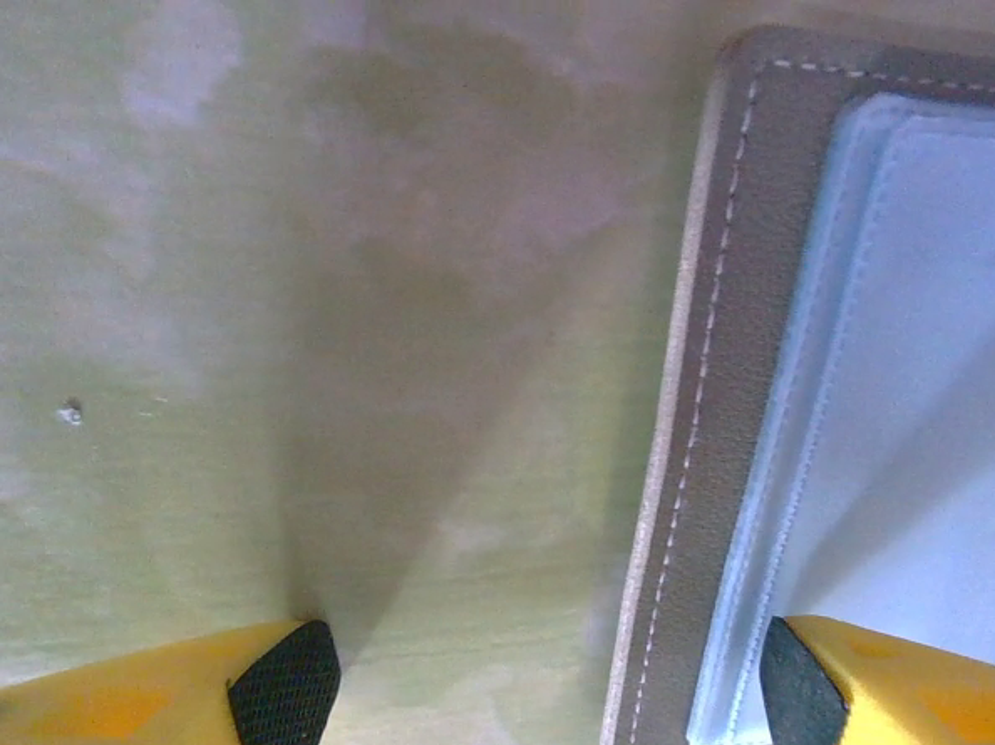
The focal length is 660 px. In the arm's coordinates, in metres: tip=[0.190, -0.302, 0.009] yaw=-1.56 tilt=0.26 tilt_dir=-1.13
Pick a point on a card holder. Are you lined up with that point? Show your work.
Card holder: pixel (791, 84)
Going straight down, the gripper lands at: (543, 606)
Offset right in the image ≈ 0.026 m
Offset up in the image ≈ 0.069 m
Image right, in the arm's axes = (cos(yaw), sin(yaw)) = (cos(-1.56), sin(-1.56)) = (0.011, -1.000)
Image up, in the arm's axes = (-sin(yaw), cos(yaw)) = (1.000, 0.011)
Move = offset right * image right + offset up * image up = 0.026 * (0.011, -1.000) + 0.069 * (1.000, 0.011) = (0.069, -0.025) m
New position = tip + move = (0.190, -0.302) + (0.069, -0.025) = (0.259, -0.327) m
Distance to move = sqrt(0.069^2 + (-0.025)^2) = 0.073 m
Lined up (within 0.02 m)? 0.073 >= 0.02, so no
